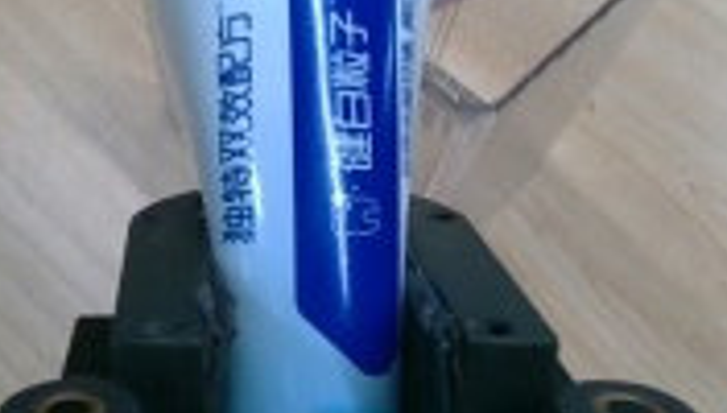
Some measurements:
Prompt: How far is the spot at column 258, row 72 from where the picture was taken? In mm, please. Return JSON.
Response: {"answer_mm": 81}

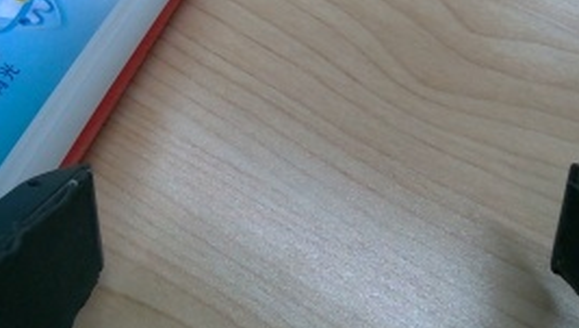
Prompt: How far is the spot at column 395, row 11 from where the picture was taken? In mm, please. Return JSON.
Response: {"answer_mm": 141}

